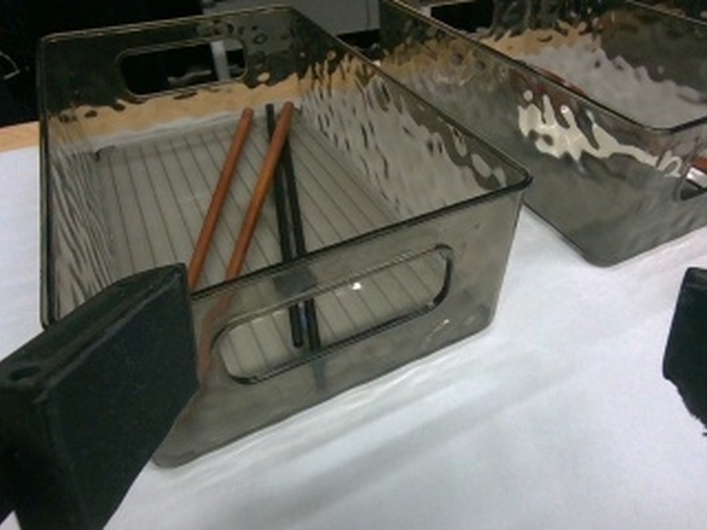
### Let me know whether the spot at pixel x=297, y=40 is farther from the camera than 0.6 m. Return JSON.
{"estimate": false}

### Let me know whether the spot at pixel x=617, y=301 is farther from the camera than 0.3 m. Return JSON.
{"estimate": false}

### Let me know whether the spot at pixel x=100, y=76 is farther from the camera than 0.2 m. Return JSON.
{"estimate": true}

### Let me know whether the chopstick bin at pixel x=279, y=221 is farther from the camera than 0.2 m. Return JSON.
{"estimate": true}

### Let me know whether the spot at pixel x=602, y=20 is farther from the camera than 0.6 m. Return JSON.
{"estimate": false}

